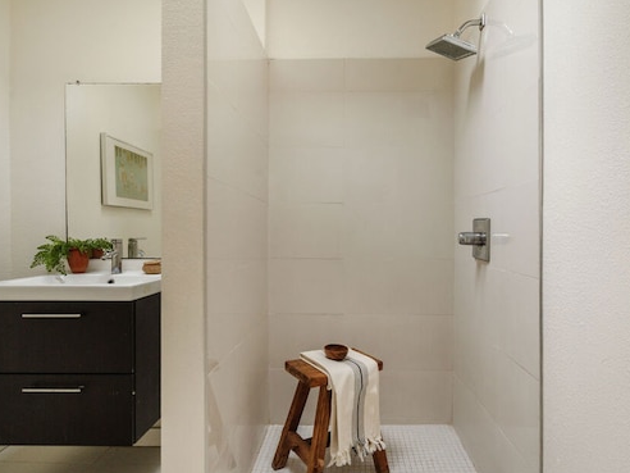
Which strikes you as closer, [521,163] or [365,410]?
[521,163]

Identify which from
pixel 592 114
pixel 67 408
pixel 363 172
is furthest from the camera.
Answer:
pixel 363 172

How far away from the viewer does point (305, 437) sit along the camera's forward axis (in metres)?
1.99

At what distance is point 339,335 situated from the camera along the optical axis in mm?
2133

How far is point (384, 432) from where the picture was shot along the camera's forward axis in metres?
2.03

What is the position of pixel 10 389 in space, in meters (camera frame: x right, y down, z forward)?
(-1.18, 0.59, 1.63)

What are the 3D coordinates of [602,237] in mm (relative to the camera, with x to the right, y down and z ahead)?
(614, 3, 843)

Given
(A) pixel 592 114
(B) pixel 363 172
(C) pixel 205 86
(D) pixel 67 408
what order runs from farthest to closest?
(B) pixel 363 172
(D) pixel 67 408
(C) pixel 205 86
(A) pixel 592 114

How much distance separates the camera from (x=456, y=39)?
1.57 m

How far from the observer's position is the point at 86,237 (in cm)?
219

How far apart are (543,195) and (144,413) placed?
1.67m

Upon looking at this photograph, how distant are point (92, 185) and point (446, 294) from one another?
1936mm

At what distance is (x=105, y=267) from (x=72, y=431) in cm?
87

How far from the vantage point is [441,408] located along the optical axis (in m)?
2.10

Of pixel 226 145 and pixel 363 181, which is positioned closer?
pixel 226 145

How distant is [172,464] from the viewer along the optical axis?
45.8 inches

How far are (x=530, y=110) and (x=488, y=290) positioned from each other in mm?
696

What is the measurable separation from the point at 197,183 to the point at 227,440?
86cm

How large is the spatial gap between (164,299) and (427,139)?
5.01 ft

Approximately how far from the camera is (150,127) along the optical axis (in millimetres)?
2159

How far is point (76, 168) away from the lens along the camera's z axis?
86.2 inches

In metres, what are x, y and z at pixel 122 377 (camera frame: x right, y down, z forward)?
(-0.74, 0.54, 1.60)

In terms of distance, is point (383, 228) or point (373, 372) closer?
point (373, 372)
